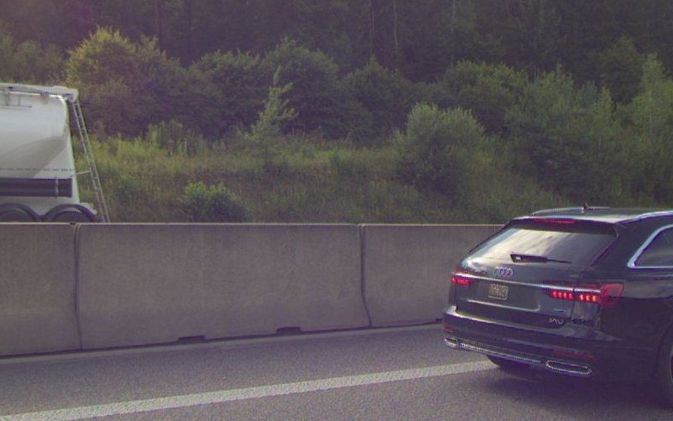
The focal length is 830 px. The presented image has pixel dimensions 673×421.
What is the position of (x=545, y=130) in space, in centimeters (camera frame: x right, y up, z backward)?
(1109, 412, -4584)

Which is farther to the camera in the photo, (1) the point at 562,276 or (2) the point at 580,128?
(2) the point at 580,128

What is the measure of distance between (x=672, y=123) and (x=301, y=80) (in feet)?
79.1

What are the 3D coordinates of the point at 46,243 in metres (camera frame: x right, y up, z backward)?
(-2.76, -0.30, -7.68)

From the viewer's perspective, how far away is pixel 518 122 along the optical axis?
157 feet

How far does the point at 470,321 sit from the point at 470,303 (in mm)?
141

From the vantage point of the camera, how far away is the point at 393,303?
394 inches

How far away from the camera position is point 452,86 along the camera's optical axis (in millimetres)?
57737

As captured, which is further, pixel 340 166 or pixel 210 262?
pixel 340 166

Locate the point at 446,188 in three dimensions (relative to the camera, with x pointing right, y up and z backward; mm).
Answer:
(5273, 1053, -41640)

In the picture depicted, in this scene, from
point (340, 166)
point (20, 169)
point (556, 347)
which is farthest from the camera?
point (340, 166)

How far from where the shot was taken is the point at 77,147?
18.3 meters

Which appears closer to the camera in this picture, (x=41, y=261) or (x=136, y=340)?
(x=41, y=261)

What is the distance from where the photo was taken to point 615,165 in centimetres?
4825

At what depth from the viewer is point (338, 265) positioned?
9.73m

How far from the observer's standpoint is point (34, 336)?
7483 millimetres

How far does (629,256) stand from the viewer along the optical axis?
6042 mm

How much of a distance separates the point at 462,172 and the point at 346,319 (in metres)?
32.2

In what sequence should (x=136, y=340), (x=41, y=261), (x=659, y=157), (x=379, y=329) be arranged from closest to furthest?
1. (x=41, y=261)
2. (x=136, y=340)
3. (x=379, y=329)
4. (x=659, y=157)

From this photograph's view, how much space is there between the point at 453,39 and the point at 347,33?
9407 millimetres

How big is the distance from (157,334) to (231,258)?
3.95ft

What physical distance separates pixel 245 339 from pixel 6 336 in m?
2.39

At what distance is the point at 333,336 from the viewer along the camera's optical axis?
8.81 meters
